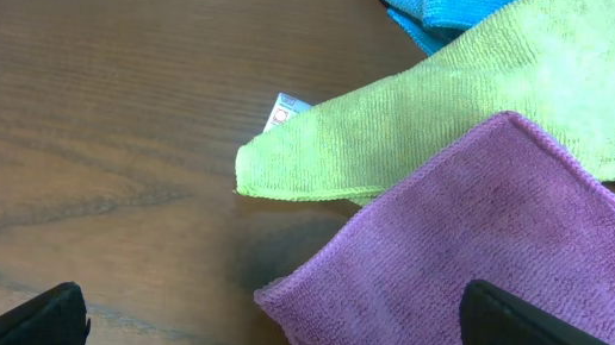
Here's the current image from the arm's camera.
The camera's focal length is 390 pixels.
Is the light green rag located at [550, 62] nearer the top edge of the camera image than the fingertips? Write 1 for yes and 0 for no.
1
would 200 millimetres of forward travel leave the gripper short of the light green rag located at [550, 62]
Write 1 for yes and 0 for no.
0
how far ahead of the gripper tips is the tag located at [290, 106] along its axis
141 millimetres
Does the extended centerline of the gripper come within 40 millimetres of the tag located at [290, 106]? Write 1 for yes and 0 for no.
1
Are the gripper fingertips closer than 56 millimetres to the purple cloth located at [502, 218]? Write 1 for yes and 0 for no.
0
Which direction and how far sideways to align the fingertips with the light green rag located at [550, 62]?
125 millimetres right
